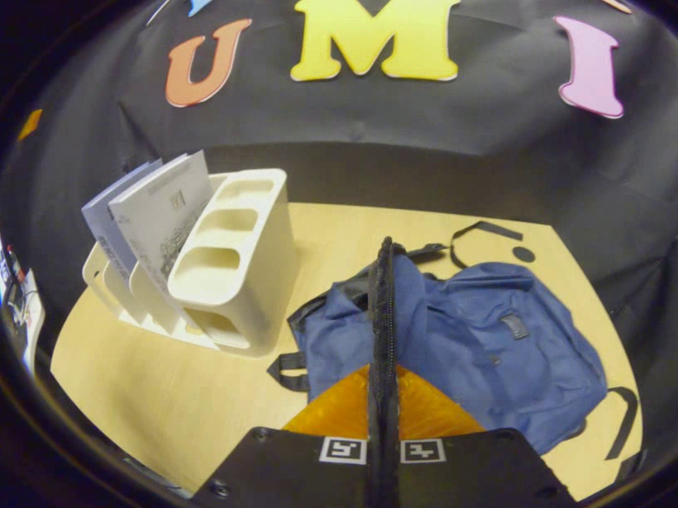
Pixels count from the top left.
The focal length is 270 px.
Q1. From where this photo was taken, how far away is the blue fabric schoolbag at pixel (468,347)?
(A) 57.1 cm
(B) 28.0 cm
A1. (B)

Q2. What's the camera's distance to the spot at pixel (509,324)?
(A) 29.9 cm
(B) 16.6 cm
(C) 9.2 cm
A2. (A)

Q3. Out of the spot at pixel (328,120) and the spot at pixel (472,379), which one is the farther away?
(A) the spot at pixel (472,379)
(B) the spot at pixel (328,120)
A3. (B)

